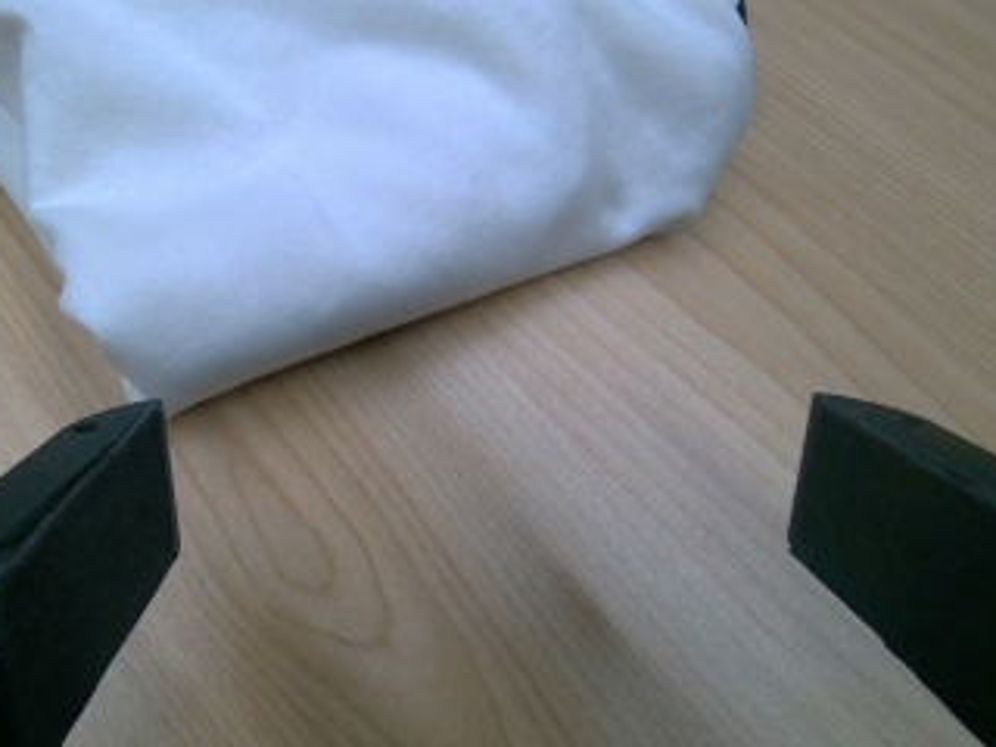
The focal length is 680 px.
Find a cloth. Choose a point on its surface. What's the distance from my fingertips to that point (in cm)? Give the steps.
Where the fingertips would meet: at (472, 412), depth: about 11.2 cm
Cloth: at (353, 172), depth: about 13.1 cm
Forward = object depth - fingertip depth = 13.1 - 11.2 = 1.9 cm
Right of the fingertips: about -2.2 cm
Down from the fingertips: about -4.5 cm
Distance = sqrt(forward^2 + right^2 + down^2) = sqrt(1.9^2 + (-2.2)^2 + (-4.5)^2) = 5.4 cm
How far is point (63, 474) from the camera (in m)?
0.07
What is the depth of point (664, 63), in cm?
14.3
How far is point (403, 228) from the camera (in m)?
0.13
